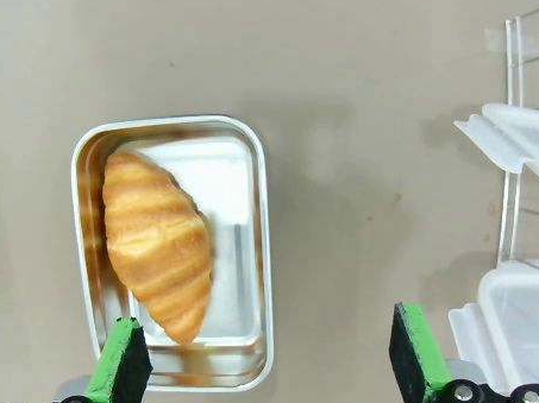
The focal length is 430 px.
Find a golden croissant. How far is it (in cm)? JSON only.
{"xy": [158, 238], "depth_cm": 27.7}
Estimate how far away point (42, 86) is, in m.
0.311
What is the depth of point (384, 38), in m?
0.291
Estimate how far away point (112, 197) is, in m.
0.284
